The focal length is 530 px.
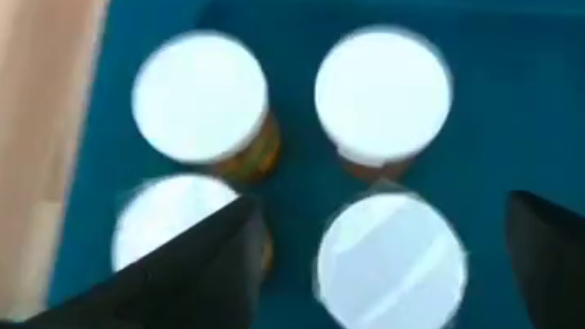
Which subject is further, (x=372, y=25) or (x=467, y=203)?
(x=372, y=25)

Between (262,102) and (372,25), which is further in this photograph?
(372,25)

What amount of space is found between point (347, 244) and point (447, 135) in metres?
0.097

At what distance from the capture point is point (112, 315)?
63mm

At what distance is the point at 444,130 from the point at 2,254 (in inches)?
8.08

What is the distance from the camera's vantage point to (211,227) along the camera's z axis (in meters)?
0.090

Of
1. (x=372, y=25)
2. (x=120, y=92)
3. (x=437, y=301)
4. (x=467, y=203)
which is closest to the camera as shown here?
(x=437, y=301)

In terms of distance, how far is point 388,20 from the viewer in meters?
0.253

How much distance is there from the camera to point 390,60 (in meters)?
0.177

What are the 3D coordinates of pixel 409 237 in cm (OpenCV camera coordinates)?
(3.7, 2.2, 16.4)

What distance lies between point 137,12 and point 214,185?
0.269ft

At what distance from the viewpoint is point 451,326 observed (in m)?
0.222

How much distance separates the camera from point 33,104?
0.856 ft

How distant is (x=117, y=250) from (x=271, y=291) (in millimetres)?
80

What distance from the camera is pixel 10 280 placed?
245 millimetres

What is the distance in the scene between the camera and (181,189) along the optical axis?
0.175m

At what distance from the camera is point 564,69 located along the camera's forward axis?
240 millimetres

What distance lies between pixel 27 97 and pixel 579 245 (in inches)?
10.02

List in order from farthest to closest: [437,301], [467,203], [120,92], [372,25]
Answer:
[372,25], [467,203], [120,92], [437,301]

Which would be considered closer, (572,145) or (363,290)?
(363,290)

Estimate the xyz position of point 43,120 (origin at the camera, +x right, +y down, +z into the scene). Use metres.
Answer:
(-0.117, -0.021, 0.258)

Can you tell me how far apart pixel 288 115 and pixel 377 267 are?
4.07 inches

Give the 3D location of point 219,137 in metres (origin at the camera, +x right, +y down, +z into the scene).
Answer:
(-0.024, -0.009, 0.177)
